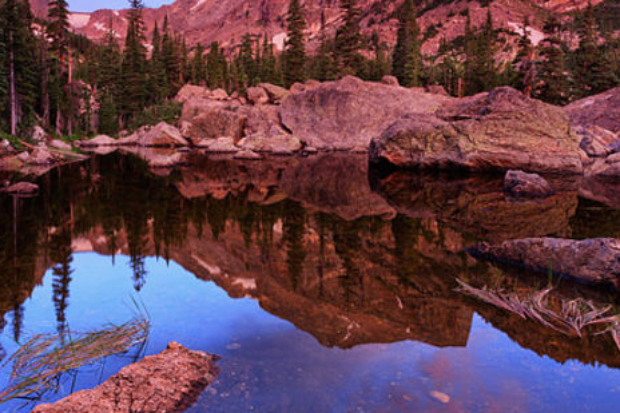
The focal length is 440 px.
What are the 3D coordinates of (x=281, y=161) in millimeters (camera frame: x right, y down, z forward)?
(-1997, -3118, 28556)

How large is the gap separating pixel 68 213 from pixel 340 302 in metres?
9.35

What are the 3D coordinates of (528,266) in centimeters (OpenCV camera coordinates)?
(361, 94, 787)

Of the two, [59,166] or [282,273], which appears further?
[59,166]

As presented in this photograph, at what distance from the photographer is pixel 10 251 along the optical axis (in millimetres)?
8206

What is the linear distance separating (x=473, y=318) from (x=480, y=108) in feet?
66.4

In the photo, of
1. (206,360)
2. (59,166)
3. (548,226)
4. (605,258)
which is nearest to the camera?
(206,360)

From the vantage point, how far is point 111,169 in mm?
23521

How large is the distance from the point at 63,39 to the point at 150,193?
32080 mm

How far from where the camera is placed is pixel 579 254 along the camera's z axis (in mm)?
7316

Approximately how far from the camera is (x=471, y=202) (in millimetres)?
14551

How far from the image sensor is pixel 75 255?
8.47m

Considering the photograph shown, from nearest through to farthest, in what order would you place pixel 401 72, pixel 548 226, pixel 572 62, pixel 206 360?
pixel 206 360 → pixel 548 226 → pixel 572 62 → pixel 401 72

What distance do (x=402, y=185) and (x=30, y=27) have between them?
46.1m

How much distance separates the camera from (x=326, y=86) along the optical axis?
36.7 metres

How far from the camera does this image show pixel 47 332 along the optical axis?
17.2 ft

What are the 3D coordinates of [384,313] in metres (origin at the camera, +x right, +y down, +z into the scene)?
(0.95, 1.38, 6.18)

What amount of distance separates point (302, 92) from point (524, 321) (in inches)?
1352

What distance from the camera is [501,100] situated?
23.1m

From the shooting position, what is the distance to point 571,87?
45.3 m

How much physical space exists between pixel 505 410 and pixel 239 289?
4075 millimetres

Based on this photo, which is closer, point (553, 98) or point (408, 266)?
point (408, 266)

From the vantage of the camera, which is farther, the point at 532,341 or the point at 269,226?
the point at 269,226
